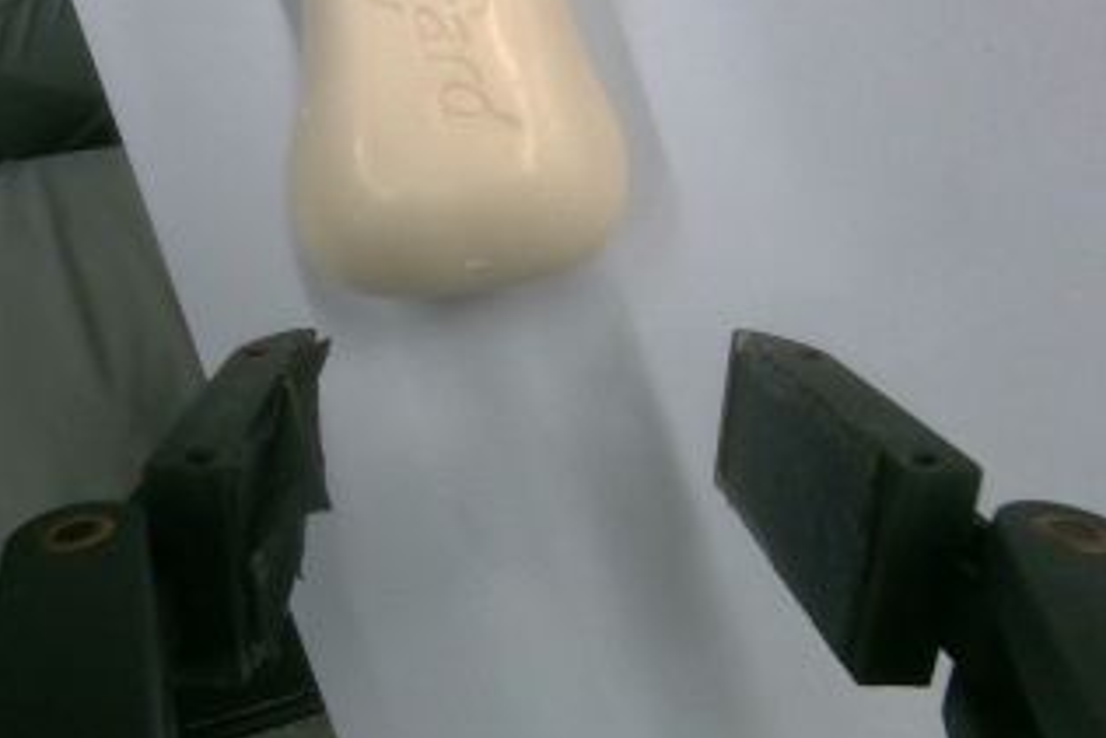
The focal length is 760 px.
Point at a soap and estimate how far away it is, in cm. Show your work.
Location: (460, 148)
Opposite edges: (302, 107), (603, 96)
Span in the image = √((603 − 302)² + (107 − 96)²) = 301 px
Actual span ≈ 4.2 cm
Distance = focal length × actual span ÷ span in the image = 760 × 4.2 ÷ 301 = 10.6 cm
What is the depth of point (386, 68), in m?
0.101
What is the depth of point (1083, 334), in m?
0.130
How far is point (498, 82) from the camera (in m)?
0.101
